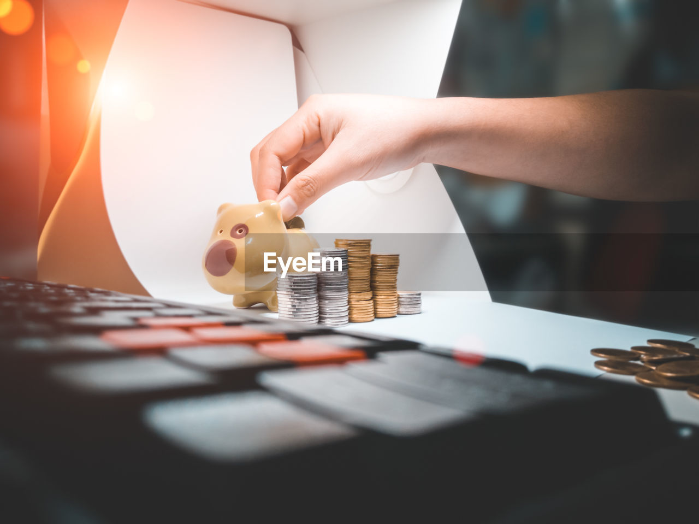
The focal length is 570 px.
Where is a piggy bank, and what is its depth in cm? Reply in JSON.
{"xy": [250, 249], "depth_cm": 27.9}
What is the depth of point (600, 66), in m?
0.262
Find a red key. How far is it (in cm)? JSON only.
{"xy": [308, 352], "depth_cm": 8.6}
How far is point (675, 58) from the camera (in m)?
0.229
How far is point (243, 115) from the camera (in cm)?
41.2
